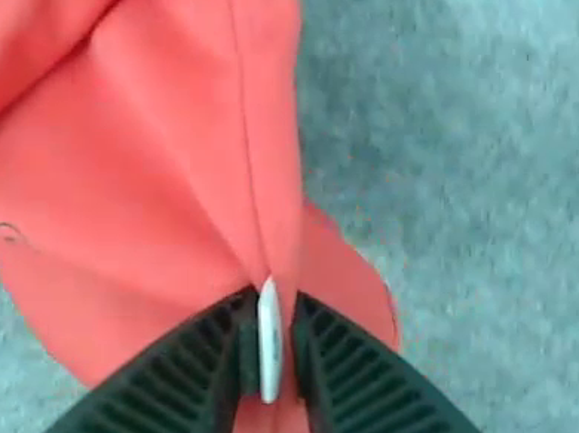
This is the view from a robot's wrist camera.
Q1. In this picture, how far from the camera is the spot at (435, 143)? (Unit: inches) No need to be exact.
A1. 10 inches.

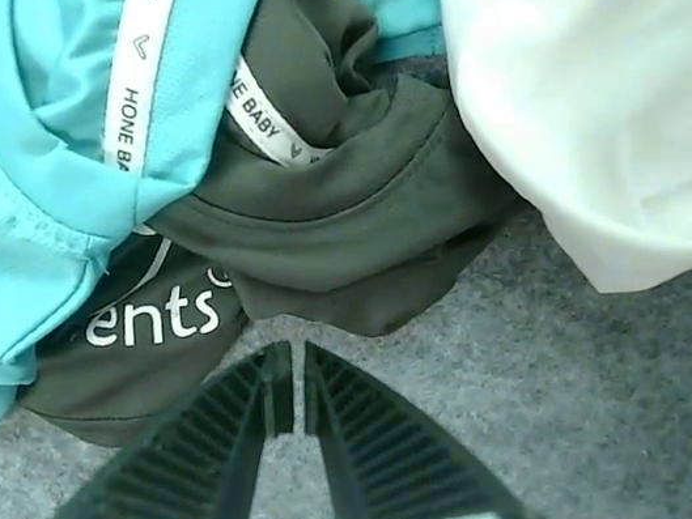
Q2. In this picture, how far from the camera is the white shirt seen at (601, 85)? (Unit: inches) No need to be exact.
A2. 6 inches.

